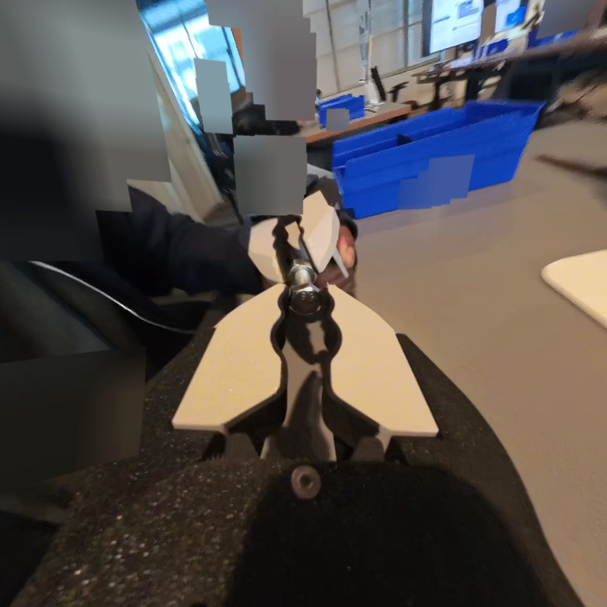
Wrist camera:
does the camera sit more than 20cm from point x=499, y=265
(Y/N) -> Y
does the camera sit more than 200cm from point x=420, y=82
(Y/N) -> Y
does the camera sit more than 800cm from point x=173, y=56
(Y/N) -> N
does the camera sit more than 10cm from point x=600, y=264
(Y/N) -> Y
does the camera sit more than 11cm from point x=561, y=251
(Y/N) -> Y
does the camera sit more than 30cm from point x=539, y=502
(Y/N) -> N
